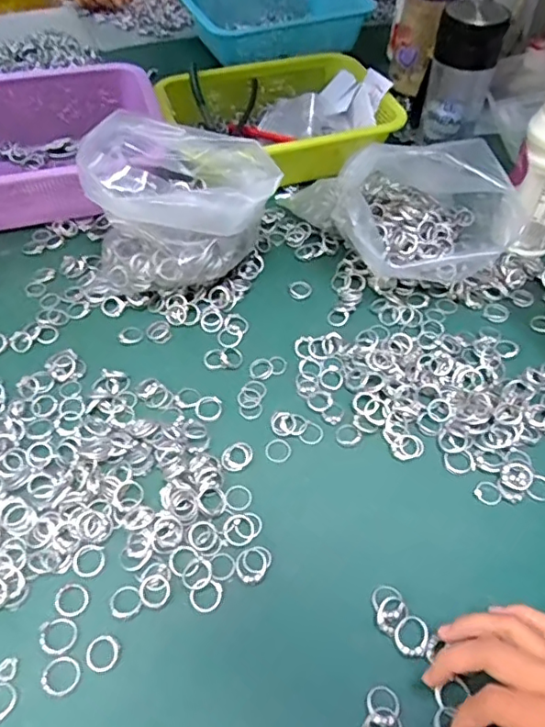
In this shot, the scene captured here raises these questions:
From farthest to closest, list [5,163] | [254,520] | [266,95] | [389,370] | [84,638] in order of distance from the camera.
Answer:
[266,95], [5,163], [389,370], [254,520], [84,638]

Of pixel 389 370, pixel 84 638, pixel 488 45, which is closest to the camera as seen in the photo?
pixel 84 638

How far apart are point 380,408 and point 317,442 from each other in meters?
0.061

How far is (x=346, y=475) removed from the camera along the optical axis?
0.433 meters

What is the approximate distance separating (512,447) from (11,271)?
1.643 ft

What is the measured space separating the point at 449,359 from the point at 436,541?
0.547 ft

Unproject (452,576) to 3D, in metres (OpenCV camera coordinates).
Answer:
(0.125, 0.147, 0.384)

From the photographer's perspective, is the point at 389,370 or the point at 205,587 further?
the point at 389,370

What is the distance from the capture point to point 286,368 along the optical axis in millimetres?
498

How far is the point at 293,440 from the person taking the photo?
45.1cm

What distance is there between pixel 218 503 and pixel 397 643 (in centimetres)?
15.2

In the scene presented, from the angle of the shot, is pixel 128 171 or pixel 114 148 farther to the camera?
pixel 114 148

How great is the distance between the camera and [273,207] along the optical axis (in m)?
0.635

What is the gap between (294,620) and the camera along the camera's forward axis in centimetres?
36.9

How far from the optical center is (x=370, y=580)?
380 millimetres

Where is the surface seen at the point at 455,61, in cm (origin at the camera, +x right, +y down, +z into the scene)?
(18.6, -30.6, 56.5)

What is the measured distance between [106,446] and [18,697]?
6.74 inches

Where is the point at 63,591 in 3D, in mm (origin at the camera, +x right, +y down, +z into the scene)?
(-140, 153, 373)

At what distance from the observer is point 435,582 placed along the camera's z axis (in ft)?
1.250

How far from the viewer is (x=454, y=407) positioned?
1.520ft

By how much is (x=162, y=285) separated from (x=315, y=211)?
8.22 inches

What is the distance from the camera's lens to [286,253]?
597mm

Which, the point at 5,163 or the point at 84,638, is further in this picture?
the point at 5,163
